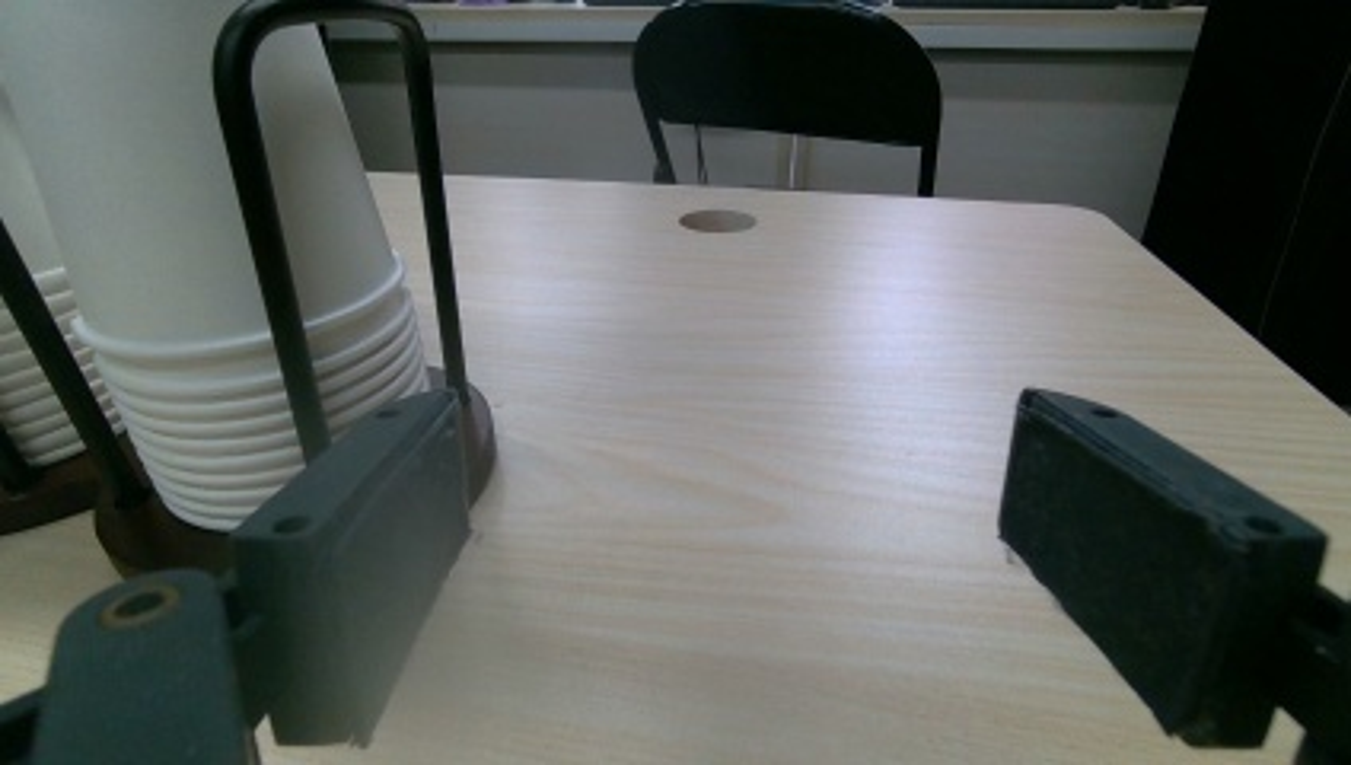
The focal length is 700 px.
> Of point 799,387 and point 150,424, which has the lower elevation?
Point 799,387 is lower.
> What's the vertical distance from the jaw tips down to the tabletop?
The tips are 2.8 in up.
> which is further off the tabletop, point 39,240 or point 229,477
Point 39,240 is higher.
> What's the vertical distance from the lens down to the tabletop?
The camera is at 5.3 in.
